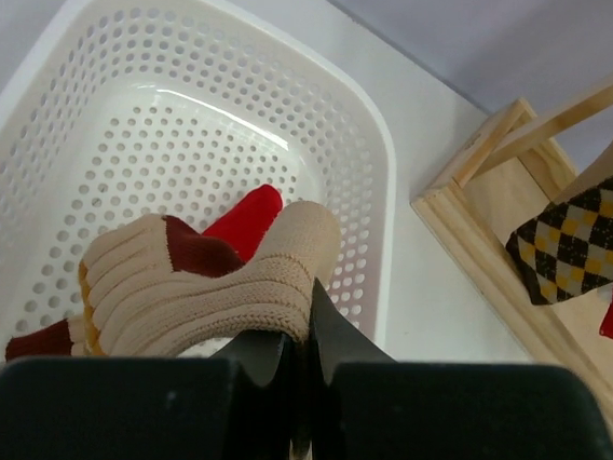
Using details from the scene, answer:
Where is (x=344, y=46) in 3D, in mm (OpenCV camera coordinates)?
(43, -205, 475)

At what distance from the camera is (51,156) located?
266 millimetres

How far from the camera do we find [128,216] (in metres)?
0.296

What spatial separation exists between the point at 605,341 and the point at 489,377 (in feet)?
2.091

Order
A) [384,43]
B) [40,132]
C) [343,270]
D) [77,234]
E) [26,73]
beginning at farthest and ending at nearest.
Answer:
[384,43], [343,270], [77,234], [40,132], [26,73]

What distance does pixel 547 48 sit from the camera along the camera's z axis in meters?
0.507

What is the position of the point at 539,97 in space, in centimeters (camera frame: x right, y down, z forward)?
(31.4, -17.9, 56.8)

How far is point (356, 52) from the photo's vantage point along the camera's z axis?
48.1 cm

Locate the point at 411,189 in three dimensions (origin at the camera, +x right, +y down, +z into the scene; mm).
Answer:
(112, -43, 453)

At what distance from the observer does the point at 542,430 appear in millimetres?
31

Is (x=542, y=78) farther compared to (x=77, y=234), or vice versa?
(x=542, y=78)

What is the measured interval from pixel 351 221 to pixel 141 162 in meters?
0.163

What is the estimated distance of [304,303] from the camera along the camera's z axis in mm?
110

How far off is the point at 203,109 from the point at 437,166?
0.273m

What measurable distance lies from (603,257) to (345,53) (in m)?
0.322

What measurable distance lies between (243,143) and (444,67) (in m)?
0.337

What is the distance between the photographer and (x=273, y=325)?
0.315ft

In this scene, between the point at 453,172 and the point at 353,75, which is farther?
the point at 353,75

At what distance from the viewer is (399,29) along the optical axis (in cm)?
52.5

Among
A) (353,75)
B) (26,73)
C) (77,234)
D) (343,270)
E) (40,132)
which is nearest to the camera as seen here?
(26,73)

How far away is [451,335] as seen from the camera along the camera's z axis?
1.359 ft

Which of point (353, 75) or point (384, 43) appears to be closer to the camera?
point (353, 75)

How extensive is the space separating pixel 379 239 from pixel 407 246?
0.440 feet
